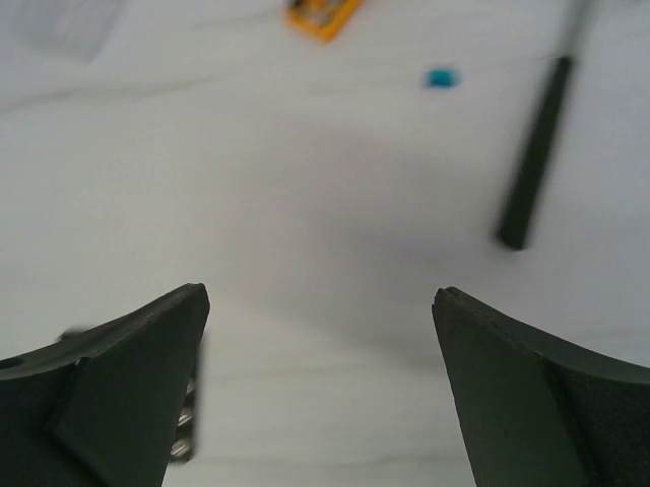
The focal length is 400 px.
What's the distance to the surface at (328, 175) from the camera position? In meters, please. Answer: 0.260 meters
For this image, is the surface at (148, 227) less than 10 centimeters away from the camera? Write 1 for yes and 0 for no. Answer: 0
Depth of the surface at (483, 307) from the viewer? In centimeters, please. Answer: 11.8 centimeters
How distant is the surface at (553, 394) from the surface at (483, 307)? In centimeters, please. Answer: 4.6 centimeters
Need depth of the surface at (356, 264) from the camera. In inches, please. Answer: 9.6 inches
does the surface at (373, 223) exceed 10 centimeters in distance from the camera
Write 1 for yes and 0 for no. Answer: 1
